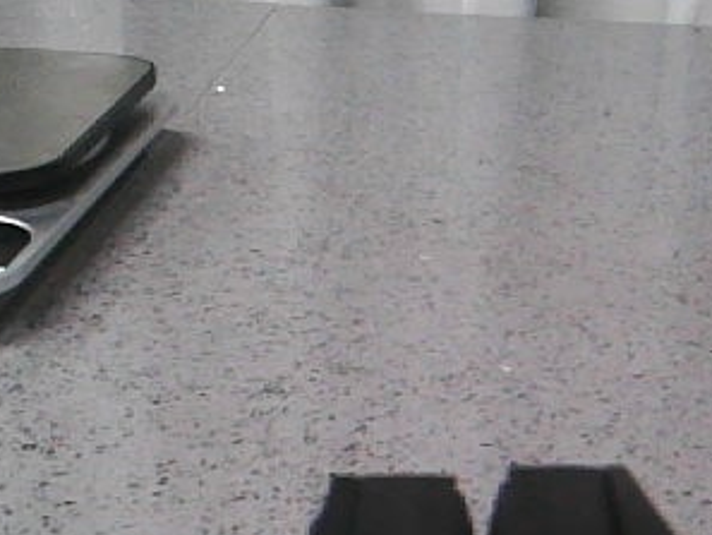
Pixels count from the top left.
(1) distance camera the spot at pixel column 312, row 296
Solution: approximately 38.5 cm
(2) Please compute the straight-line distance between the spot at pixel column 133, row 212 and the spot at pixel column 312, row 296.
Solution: approximately 9.8 cm
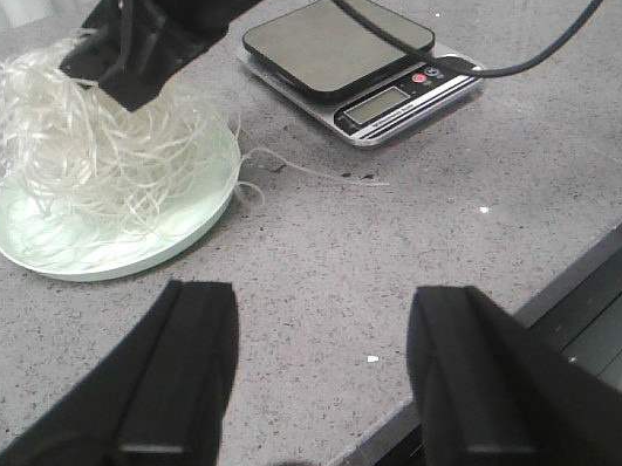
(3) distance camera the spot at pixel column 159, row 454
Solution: approximately 7.6 cm
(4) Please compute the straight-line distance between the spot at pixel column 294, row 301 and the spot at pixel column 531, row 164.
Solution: approximately 20.5 cm
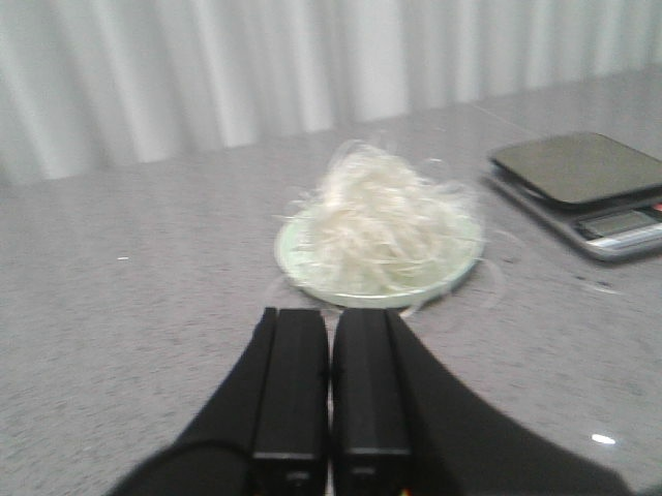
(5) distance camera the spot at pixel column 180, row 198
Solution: approximately 64.3 cm
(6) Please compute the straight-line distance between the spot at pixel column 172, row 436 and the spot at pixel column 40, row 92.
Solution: approximately 56.3 cm
